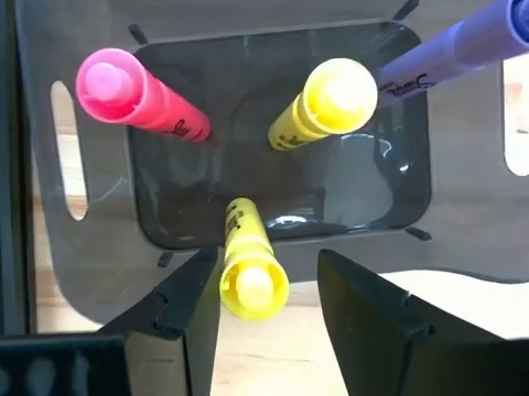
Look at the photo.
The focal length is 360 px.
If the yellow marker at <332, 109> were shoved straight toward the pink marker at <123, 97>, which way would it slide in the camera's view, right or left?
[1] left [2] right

1

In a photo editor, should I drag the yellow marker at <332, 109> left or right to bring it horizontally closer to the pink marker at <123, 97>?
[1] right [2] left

2

